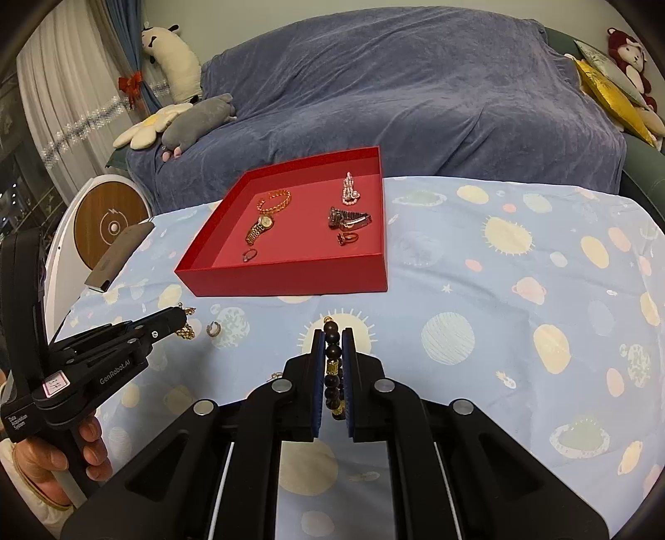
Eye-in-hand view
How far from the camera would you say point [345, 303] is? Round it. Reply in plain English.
The distance from the camera to point [345, 303] is 9 in.
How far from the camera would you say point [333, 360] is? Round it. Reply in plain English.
The distance from the camera to point [333, 360] is 5 in.
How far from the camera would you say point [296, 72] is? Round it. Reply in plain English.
The distance from the camera to point [296, 72] is 37 in.
